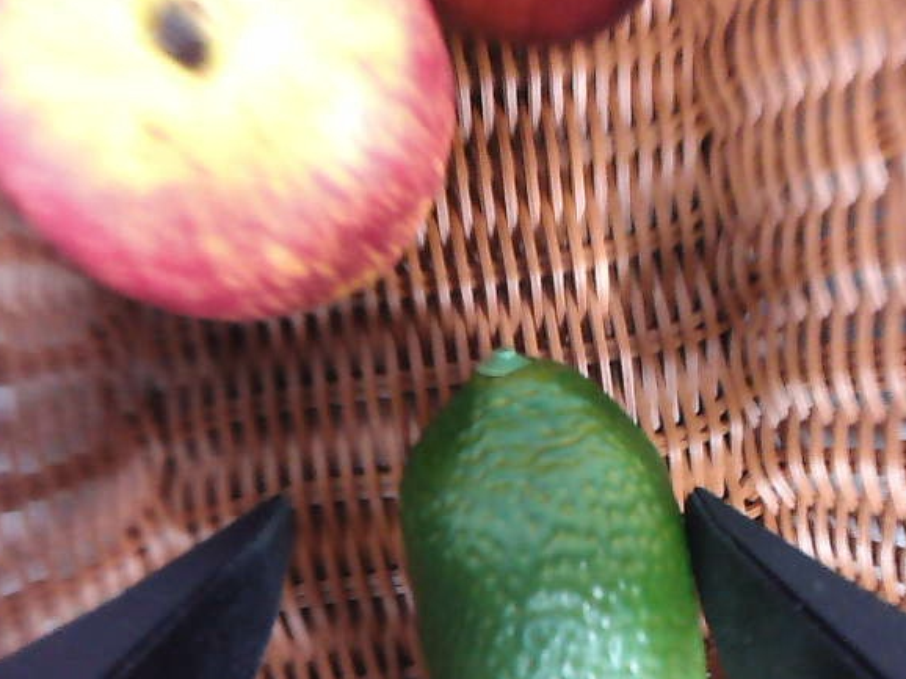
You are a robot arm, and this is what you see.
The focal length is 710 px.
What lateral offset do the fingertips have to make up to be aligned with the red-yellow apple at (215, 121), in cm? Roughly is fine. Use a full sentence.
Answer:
The lateral offset of the red-yellow apple at (215, 121) from the gripper fingertips is 4 cm left.
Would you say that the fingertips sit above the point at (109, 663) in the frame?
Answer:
Yep.
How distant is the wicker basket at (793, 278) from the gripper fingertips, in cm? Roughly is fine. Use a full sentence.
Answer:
The wicker basket at (793, 278) sits 8 cm from the gripper's fingertips.
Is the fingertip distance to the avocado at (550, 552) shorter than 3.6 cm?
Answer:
yep
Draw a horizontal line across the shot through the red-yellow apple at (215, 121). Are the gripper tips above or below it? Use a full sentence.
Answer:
In the shot, the gripper tips are below the red-yellow apple at (215, 121).
